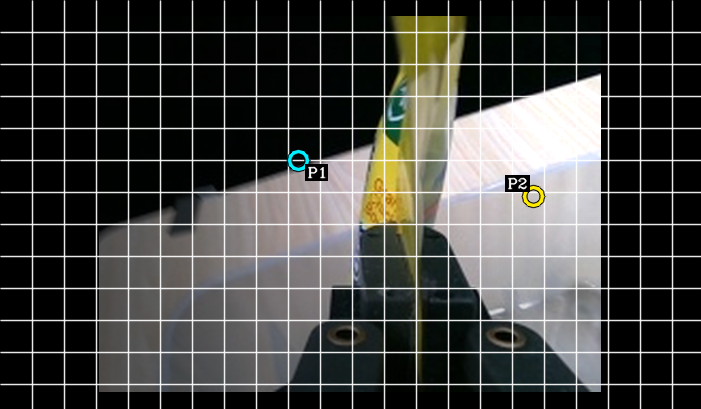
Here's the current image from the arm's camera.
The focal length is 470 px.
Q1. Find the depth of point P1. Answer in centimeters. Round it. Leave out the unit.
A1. 94

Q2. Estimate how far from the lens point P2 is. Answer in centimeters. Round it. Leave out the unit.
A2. 23

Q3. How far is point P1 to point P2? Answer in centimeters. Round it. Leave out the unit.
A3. 74

